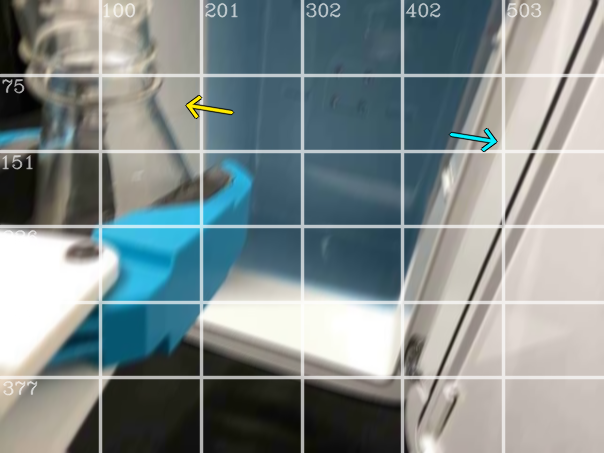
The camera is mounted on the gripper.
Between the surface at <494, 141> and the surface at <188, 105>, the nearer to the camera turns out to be the surface at <494, 141>.
